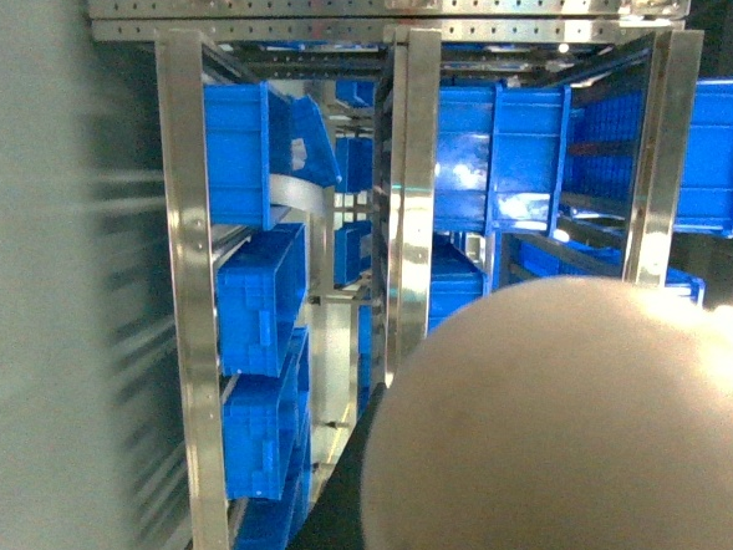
Tell me the distance between pixel (423, 122) and pixel (718, 493). Answer in mm. No need to be exact. Reply in plain English.

It comes to 1103 millimetres.

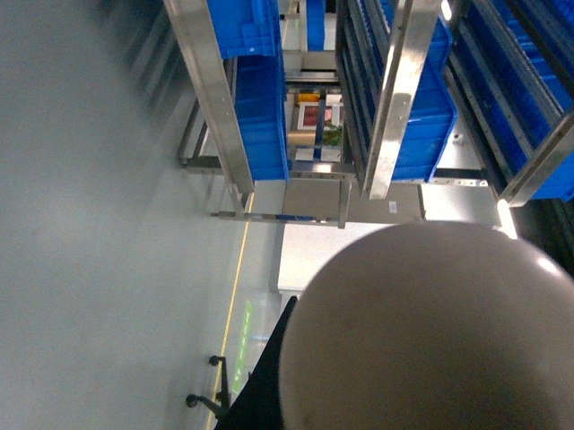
Tell me the distance between pixel (389, 343) and pixel (262, 103). Answer in mm. No need to be exact. Reply in plain English.

It comes to 1283 millimetres.

